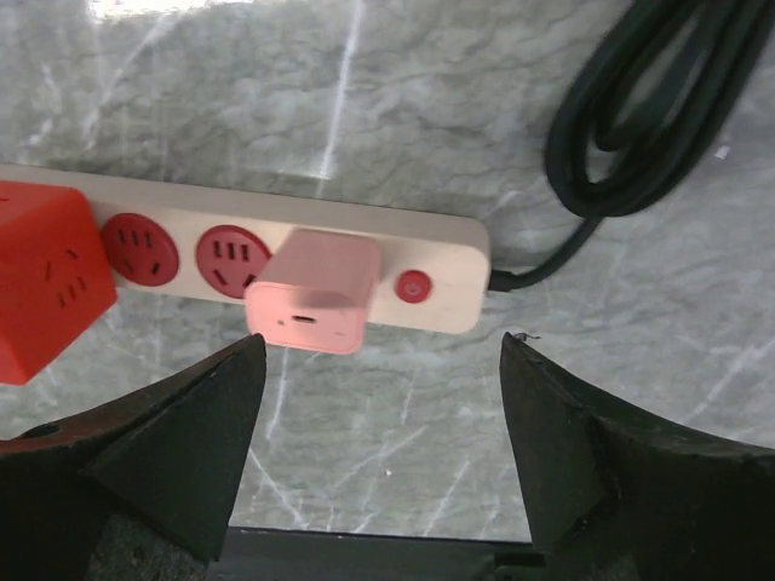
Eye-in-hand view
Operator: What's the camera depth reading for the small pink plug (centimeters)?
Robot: 16.6 centimetres
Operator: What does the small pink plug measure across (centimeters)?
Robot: 4.1 centimetres
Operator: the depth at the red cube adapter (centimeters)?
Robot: 18.9 centimetres
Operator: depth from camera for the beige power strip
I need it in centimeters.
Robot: 19.8 centimetres
